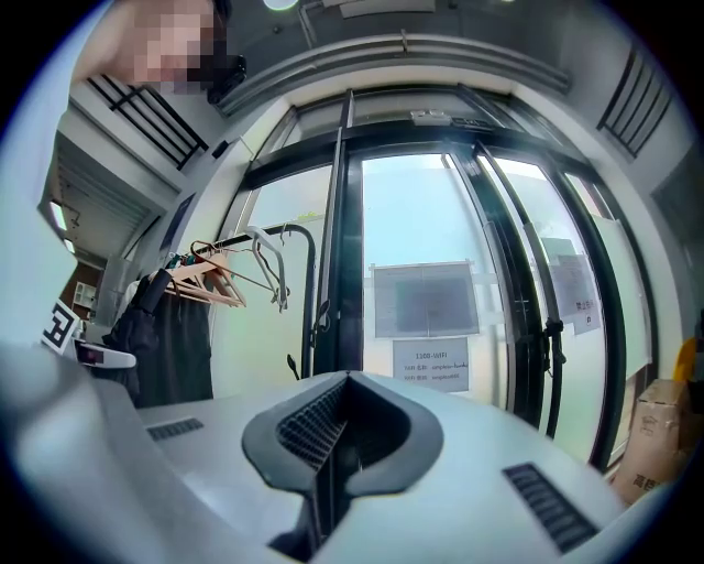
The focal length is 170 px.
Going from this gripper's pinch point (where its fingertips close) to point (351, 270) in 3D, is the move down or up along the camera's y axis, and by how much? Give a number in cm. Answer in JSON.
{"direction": "up", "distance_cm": 11.8}

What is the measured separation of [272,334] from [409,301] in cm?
66.0

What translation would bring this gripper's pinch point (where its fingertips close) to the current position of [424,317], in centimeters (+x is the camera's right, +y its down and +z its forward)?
(28.9, 7.5, 50.5)

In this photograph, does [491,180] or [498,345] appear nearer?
[498,345]

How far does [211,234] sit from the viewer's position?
0.93 meters

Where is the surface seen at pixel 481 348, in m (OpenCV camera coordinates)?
(0.499, 0.244, 0.521)

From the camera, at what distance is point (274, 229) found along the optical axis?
1.624ft

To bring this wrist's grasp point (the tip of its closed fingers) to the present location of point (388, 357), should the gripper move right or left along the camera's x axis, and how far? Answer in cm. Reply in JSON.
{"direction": "right", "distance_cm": 15.0}

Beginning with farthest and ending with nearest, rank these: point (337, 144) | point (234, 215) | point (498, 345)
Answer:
point (234, 215), point (337, 144), point (498, 345)

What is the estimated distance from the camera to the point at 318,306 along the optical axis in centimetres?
64.4

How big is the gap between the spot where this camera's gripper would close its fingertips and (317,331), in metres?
0.55

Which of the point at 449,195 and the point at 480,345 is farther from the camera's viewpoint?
the point at 449,195

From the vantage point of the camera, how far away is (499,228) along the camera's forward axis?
57.2 centimetres

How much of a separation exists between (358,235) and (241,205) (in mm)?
1085

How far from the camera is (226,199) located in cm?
101.8

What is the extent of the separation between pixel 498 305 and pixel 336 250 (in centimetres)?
73.0

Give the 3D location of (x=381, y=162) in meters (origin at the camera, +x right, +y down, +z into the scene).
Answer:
(0.192, -0.796, 0.929)

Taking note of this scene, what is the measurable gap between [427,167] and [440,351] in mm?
1008

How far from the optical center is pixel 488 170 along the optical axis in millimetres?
683

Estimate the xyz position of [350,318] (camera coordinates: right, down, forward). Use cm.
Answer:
(-0.5, 13.9, 67.5)

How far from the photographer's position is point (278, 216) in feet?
3.40

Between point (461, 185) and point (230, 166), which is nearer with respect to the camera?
point (461, 185)

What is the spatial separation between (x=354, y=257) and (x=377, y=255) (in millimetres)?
106

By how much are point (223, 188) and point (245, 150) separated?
1.719 feet

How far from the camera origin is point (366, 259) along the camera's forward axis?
0.74 m

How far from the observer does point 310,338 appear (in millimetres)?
385

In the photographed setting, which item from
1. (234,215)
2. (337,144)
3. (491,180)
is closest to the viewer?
(491,180)
